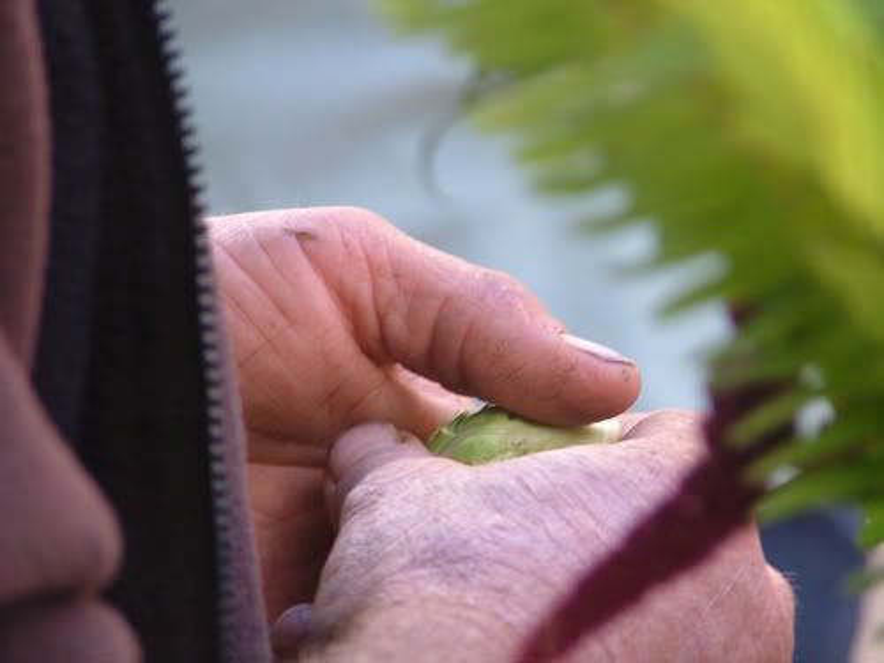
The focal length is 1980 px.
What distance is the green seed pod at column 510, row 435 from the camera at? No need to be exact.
44 cm.
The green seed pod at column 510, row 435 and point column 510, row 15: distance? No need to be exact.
21 cm.
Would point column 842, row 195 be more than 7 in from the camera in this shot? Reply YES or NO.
YES.
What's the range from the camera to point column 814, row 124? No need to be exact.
23 cm.
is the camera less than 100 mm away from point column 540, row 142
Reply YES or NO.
NO.
